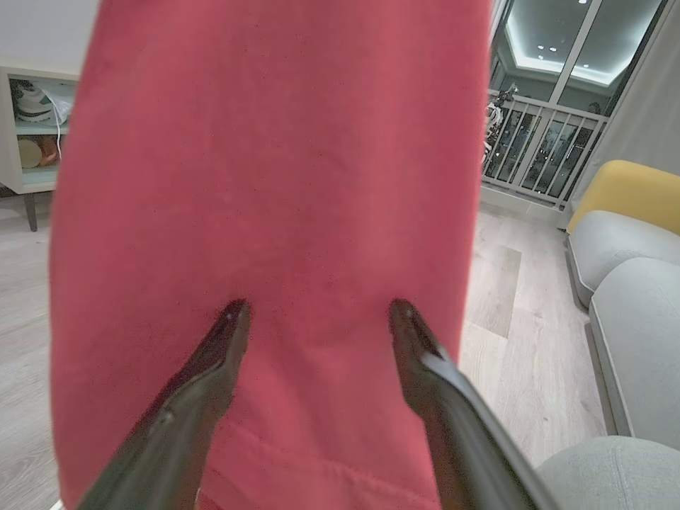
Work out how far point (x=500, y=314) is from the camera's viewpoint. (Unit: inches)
57.6in

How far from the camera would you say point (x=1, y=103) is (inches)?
39.9in

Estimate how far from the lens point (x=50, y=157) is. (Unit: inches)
48.8in

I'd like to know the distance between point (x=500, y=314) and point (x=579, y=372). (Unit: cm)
32.5cm

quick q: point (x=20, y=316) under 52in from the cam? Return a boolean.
True

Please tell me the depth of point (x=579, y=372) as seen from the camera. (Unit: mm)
1218mm

